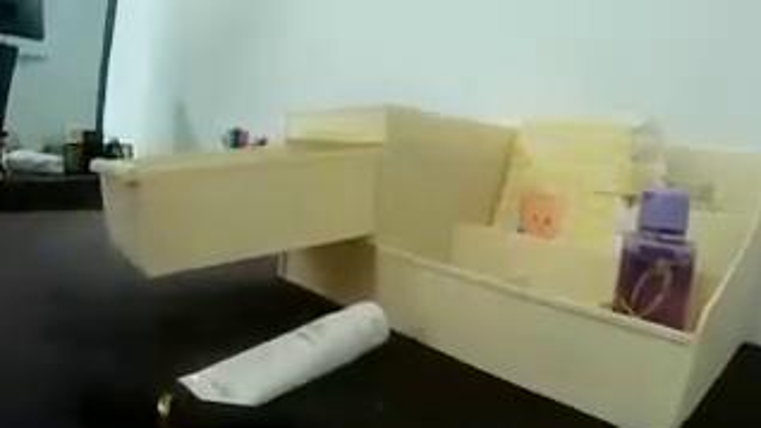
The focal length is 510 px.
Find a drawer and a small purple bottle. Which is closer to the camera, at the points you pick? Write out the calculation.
Drawer: at (183, 211), depth ≈ 24.9 cm
Small purple bottle: at (656, 266), depth ≈ 21.9 cm
Comparison: 21.9 < 24.9
Answer: small purple bottle
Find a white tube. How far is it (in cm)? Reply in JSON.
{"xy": [269, 371], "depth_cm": 22.8}
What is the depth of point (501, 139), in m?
0.400
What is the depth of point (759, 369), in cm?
26.2
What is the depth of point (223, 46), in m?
1.036
